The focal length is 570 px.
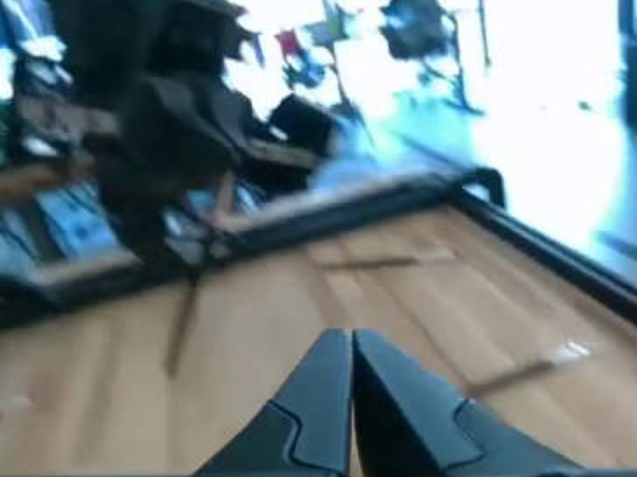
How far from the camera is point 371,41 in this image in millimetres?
4509

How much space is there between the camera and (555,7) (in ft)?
15.152

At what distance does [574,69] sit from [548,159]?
1673mm

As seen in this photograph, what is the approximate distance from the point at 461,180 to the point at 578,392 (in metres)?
0.375

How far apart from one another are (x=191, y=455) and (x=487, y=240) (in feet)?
1.213

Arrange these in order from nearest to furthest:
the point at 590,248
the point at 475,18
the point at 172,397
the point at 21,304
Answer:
the point at 172,397 → the point at 21,304 → the point at 590,248 → the point at 475,18

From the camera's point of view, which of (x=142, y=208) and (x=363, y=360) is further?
(x=142, y=208)

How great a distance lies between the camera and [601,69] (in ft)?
14.113

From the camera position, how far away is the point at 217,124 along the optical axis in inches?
13.41

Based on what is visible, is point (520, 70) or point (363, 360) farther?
point (520, 70)

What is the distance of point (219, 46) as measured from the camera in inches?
13.41

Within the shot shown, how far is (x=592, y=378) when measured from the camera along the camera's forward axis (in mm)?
381

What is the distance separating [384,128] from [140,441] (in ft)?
14.892

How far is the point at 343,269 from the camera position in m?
0.610

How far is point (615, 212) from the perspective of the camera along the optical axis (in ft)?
8.219

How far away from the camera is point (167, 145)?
30.4 cm

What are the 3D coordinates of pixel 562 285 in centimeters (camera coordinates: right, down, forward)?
(21.0, 4.1, 49.3)

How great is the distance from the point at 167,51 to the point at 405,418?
30.7cm

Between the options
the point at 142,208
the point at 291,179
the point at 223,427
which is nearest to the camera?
the point at 142,208

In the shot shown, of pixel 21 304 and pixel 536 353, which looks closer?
pixel 536 353

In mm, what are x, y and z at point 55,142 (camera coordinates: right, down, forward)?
(-144, -53, 309)

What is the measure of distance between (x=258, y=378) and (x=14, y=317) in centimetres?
35.4

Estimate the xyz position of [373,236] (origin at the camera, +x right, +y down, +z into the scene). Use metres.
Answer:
(0.064, -0.002, 0.672)
